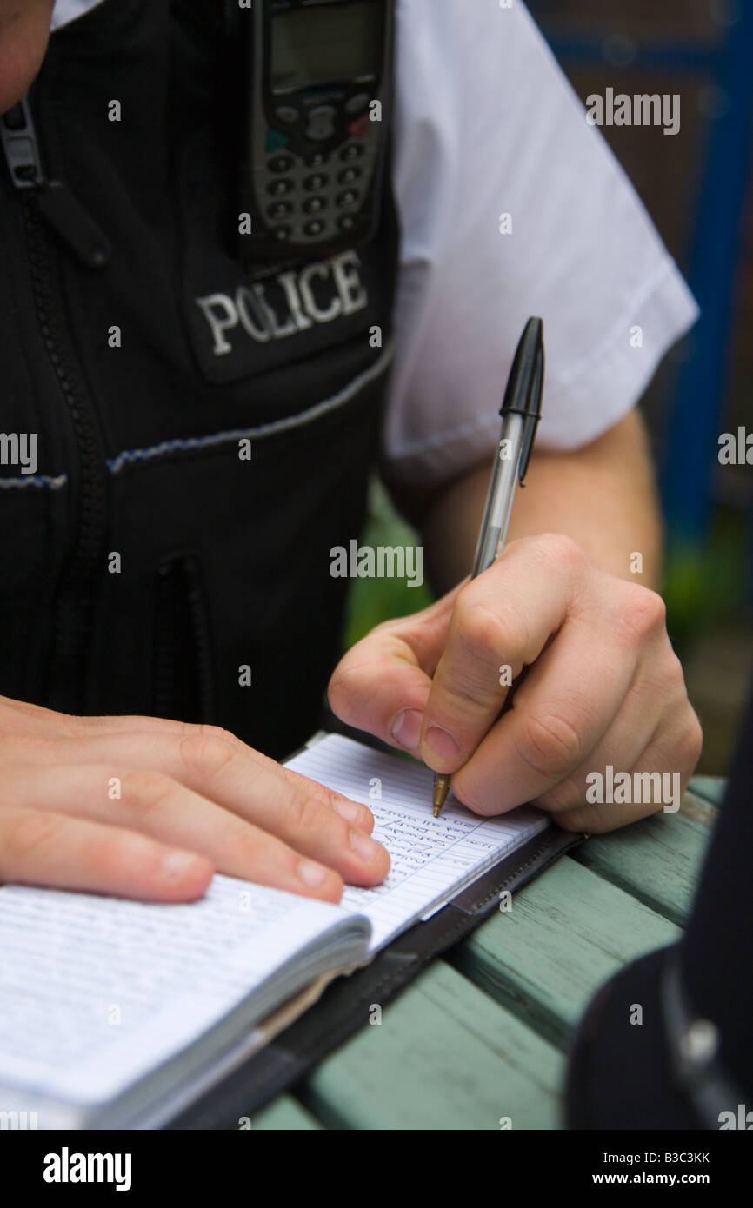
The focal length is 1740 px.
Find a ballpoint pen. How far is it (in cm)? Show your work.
Location: (509, 467)
Edge pixels: (436, 814), (538, 321)
Size in pixels = sqrt((538 - 436)^2 + (814 - 321)^2) = 503 px
Physical size ≈ 14.2 cm
Distance = focal length * physical size / size in pixels = 1740 * 14.2 / 503 = 49.1 cm
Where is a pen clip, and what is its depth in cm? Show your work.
Location: (530, 418)
Edge pixels: (521, 486), (542, 350)
Size in pixels = sqrt((542 - 521)^2 + (486 - 350)^2) = 138 px
Physical size ≈ 3.9 cm
Distance = focal length * physical size / size in pixels = 1740 * 3.9 / 138 = 49.2 cm
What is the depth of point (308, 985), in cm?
37.8
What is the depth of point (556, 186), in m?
0.61
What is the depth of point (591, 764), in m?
0.45
